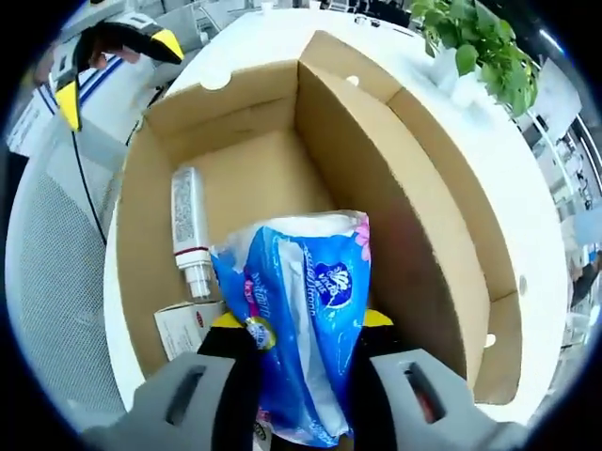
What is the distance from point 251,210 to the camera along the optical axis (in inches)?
6.77

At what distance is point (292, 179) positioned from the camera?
18.5cm

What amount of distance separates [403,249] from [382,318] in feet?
0.13

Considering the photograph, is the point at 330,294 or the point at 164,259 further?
the point at 164,259

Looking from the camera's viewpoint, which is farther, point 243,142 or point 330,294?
point 243,142

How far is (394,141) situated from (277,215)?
4.49 inches

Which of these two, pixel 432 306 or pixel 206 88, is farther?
pixel 206 88

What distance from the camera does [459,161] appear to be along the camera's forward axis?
16.1cm

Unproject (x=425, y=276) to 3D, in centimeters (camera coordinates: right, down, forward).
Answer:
(6.4, 2.8, 8.5)

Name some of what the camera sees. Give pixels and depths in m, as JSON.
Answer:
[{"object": "tissue pack", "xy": [306, 319], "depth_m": 0.065}, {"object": "bottle", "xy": [191, 240], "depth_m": 0.132}, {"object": "small white carton", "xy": [183, 329], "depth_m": 0.080}]

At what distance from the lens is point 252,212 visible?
0.17m

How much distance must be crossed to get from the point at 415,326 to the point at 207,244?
0.16 m

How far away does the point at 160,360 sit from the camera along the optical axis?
0.218ft

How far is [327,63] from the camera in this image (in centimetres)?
14.5

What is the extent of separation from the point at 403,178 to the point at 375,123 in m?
0.06

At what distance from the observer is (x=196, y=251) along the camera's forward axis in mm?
130

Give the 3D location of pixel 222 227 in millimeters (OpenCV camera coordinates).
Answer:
(-70, 5, 165)

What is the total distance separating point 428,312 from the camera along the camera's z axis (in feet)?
0.28
